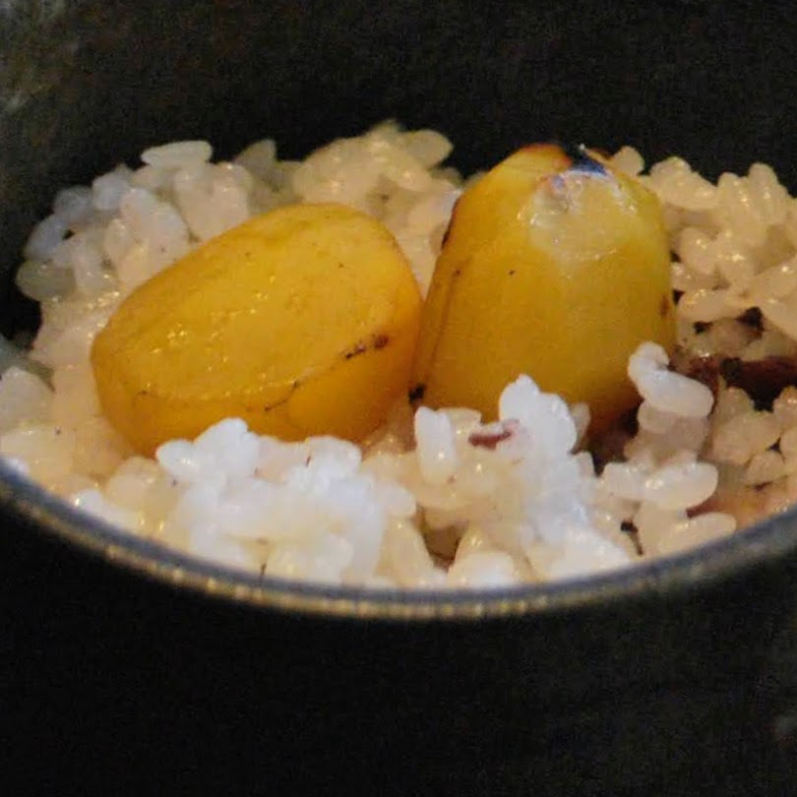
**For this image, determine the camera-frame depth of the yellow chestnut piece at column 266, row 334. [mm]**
The camera is 254 millimeters from the yellow chestnut piece at column 266, row 334.

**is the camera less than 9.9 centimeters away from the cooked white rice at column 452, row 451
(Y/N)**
N.

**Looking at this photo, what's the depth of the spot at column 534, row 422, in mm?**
About 246 millimeters.

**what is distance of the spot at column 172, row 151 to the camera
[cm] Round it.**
The camera is 28 centimeters from the spot at column 172, row 151.

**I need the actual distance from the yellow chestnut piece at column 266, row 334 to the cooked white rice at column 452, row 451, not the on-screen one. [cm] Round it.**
That's roughly 2 centimeters.

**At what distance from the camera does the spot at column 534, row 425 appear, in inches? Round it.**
I'd say 10 inches.

